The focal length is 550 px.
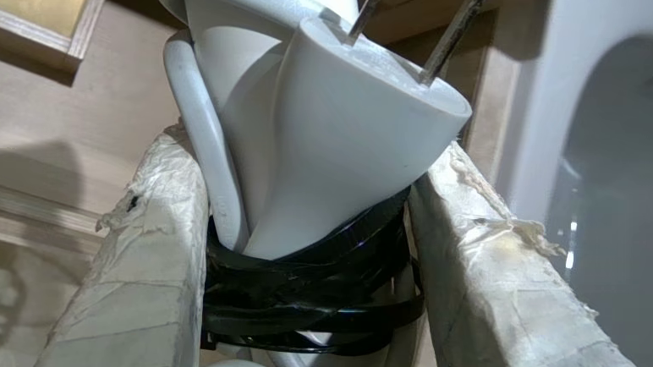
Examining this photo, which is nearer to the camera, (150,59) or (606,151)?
(150,59)

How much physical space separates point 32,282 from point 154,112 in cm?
39.7

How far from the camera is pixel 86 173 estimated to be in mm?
680

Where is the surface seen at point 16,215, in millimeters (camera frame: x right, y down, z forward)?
(-324, 34, 536)

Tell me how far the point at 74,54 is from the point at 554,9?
0.540 meters

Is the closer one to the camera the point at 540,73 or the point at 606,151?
the point at 540,73

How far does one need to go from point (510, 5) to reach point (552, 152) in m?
0.169

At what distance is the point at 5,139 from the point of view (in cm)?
62.7

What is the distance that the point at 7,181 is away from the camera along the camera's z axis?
630mm

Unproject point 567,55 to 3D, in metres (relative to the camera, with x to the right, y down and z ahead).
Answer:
(0.275, -0.149, 0.660)

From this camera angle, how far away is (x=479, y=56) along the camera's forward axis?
622 millimetres

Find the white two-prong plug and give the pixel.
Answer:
(344, 106)

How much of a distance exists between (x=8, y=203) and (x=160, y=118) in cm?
23.1

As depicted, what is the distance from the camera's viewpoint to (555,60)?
64.5 cm

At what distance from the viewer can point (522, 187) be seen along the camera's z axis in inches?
23.61

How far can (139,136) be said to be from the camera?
0.712 metres

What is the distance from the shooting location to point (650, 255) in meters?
1.080

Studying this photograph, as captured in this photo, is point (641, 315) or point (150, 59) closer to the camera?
point (150, 59)
